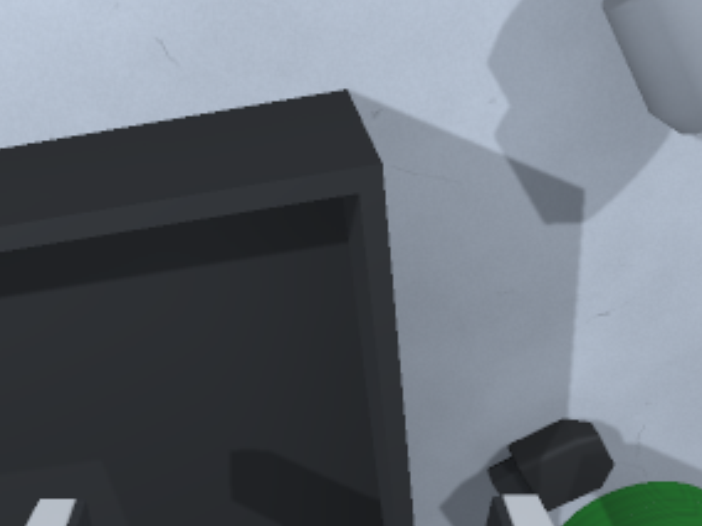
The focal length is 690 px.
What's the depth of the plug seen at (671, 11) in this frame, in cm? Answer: It's 13.5 centimetres away.
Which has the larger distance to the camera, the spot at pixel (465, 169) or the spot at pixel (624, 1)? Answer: The spot at pixel (465, 169) is further away.
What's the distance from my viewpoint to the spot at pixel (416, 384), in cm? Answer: Approximately 18.3 centimetres.
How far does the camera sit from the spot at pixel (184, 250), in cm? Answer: 15.8 centimetres.
